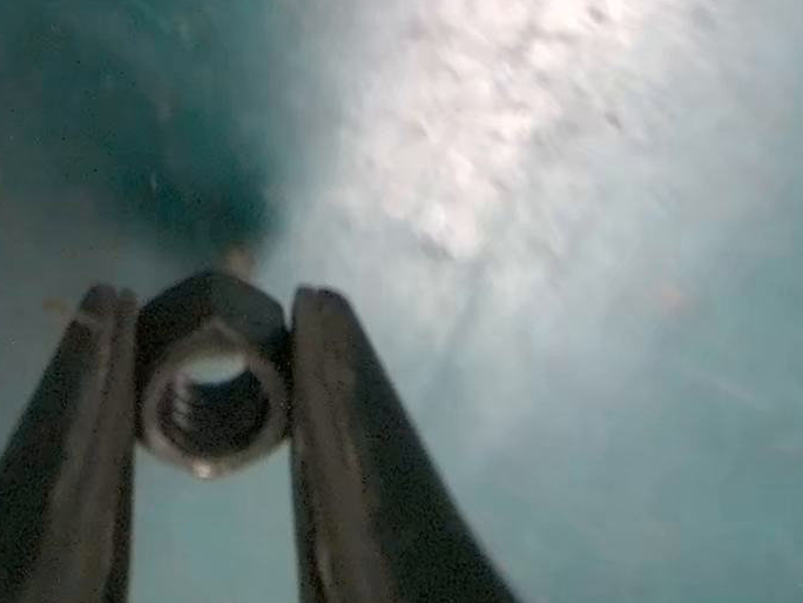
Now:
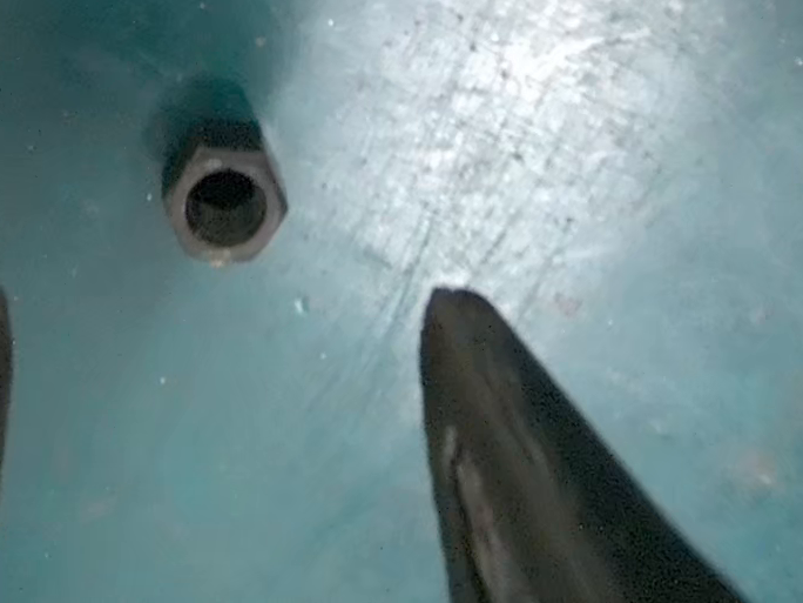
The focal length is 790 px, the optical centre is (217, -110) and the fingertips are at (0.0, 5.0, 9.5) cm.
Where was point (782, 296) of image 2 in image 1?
out of view
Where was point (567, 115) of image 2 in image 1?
[674, 65]
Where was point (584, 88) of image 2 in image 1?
[695, 30]
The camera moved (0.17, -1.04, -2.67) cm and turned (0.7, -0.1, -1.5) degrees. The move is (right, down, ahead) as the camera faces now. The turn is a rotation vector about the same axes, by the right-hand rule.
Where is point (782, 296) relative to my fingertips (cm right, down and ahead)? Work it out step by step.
In image 1: out of view, so can't triangulate
Depth ≈ 13.5 cm
Right of the camera ≈ 9.7 cm
Down from the camera ≈ 6.5 cm
Offset = (right, down, depth) − fingertips = (9.7, 6.5, 13.5) − (0.0, 5.0, 9.5) = (9.7, 1.5, 4.0) cm
Between the fingers? no
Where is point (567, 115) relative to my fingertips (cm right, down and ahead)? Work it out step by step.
In image 1: (674, 65)
Lens distortion: small
With the camera's turn undone = (674, 65) rotated by (-0.7, 0.1, 1.5) degrees = (672, 87)
Parallax in x = 672 − 567 = 105 px
Pixels from centre = 672 − 217 = 455 px
Depth = (focal length × move right − pixels from centre × move ahead) ÷ parallax = (790 × 0.17 − 455 × (-2.67)) ÷ 105 = (134.3 − (-1214.85)) ÷ 105 = 1349.15 ÷ 105 = 12.8 cm
Right of the camera ≈ 5.7 cm
Down from the camera ≈ 3.4 cm
Offset = (right, down, depth) − fingertips = (5.7, 3.4, 12.8) − (0.0, 5.0, 9.5) = (5.7, -1.6, 3.3) cm
Between the fingers? no
